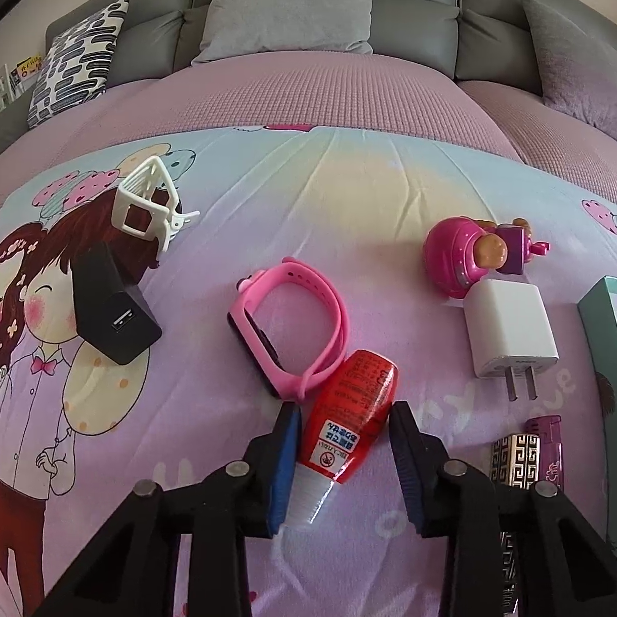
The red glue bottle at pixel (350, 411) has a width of 1.0 in.
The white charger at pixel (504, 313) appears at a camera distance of 5.1 in.
